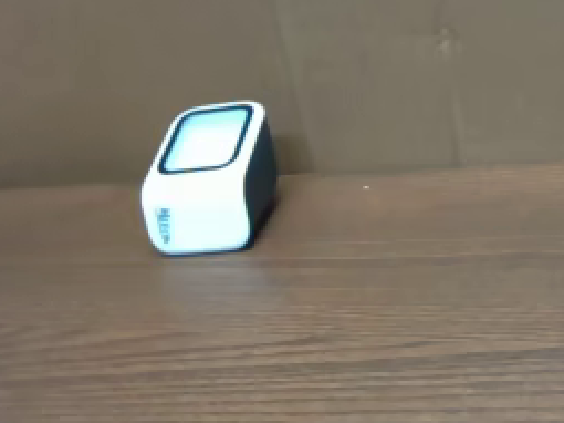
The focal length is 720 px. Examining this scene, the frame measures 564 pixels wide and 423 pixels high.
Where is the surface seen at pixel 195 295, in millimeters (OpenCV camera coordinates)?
(-61, 62, 545)

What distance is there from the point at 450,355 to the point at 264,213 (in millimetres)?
277

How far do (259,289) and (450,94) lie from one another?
24.3cm

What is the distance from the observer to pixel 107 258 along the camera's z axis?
0.642m

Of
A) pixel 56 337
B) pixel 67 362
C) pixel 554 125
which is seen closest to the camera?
pixel 67 362

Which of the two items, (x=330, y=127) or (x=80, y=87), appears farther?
(x=80, y=87)

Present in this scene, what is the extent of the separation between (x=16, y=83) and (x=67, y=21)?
11.2 centimetres

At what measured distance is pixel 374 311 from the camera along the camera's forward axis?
1.524ft

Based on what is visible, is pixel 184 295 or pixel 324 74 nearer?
pixel 184 295

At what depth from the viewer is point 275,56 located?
2.202ft

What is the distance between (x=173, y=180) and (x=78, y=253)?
0.134 meters

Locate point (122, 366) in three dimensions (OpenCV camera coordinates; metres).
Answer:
(-0.100, 0.100, 0.483)

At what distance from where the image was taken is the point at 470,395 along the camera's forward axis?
0.370 metres

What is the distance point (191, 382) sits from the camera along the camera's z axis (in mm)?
448

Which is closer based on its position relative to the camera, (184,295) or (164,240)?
(184,295)

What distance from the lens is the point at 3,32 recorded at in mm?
798

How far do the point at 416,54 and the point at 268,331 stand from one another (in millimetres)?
282

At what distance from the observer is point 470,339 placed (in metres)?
0.410

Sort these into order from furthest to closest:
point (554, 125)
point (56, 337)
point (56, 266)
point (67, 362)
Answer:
point (56, 266), point (554, 125), point (56, 337), point (67, 362)

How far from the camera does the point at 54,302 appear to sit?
0.592 metres

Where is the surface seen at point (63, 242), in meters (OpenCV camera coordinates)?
(-0.197, 0.028, 0.698)

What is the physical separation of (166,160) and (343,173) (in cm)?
16.9

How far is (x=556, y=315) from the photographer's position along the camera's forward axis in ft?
1.342
